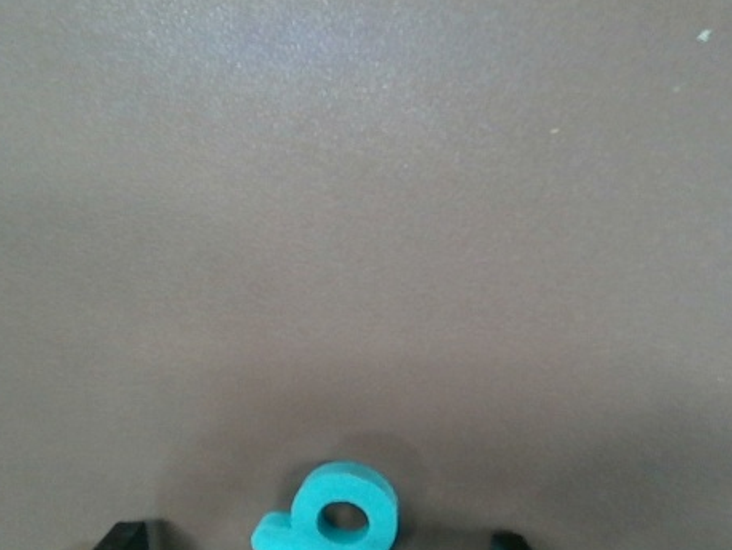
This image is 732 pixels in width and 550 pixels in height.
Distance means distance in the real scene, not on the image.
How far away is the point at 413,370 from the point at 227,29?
0.086 m

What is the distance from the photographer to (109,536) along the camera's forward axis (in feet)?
0.450

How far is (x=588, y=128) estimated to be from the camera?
132mm

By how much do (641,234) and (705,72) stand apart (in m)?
0.035

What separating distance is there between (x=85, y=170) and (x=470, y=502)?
11.8 centimetres

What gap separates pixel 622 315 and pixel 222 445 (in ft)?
0.315

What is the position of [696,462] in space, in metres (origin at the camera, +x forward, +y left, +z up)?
(0.133, -0.073, -0.041)

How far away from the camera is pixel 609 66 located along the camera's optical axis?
0.430 feet

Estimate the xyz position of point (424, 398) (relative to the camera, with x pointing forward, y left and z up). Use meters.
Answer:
(0.139, -0.013, -0.028)

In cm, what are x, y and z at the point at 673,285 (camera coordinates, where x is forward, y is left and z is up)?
(13.2, -6.6, -0.2)

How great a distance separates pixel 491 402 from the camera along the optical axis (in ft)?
0.451

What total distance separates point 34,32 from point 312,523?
12.9 cm

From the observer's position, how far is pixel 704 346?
0.131 meters

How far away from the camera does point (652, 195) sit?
0.131 metres

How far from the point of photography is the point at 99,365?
0.486 ft

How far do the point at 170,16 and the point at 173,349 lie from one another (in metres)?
0.075

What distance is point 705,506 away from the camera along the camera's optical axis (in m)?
0.133

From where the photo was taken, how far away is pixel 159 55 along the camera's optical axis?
0.143 metres
